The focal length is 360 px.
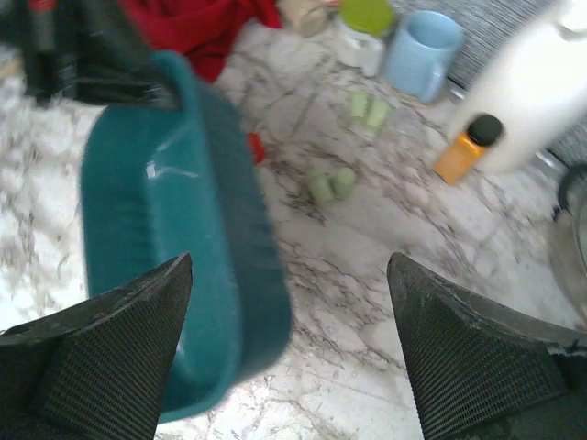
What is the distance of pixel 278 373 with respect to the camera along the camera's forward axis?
41.2 centimetres

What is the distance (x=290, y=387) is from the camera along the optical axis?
1.338ft

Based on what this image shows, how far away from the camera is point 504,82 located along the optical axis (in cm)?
42.7

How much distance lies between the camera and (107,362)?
0.269 ft

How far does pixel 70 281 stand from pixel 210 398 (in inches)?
13.49

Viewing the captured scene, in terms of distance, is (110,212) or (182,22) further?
(182,22)

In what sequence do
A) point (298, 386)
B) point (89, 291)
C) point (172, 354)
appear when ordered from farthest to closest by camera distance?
1. point (298, 386)
2. point (89, 291)
3. point (172, 354)

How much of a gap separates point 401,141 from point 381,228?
15.1 cm

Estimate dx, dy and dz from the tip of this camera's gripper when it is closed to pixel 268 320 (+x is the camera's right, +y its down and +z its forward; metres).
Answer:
(-0.010, 0.038, 0.058)

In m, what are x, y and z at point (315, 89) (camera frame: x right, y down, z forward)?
(0.033, -0.214, 0.578)

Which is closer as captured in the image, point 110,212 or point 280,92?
point 110,212

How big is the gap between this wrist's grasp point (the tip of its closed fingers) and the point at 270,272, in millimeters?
80

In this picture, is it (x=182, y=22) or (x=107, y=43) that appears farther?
(x=182, y=22)

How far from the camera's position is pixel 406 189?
519mm

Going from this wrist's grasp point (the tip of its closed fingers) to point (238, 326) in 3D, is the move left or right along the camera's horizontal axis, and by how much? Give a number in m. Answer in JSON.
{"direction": "left", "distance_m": 0.023}

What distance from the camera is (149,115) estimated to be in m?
0.310

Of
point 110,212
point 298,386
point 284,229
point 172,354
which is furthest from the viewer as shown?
point 284,229

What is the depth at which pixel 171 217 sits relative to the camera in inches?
12.76

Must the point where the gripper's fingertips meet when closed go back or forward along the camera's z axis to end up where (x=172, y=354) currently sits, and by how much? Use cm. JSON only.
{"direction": "back", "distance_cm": 2.2}

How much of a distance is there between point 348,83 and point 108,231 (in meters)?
0.441

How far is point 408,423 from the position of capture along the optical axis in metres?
0.403

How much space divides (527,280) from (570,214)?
0.099 metres

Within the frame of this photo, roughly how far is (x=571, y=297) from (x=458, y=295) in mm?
462

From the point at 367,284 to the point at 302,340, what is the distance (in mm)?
109

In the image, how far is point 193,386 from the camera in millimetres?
273

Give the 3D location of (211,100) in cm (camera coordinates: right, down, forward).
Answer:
(-5.8, -8.3, 24.6)

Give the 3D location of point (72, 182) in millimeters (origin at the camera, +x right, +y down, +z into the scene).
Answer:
(-301, -53, 483)
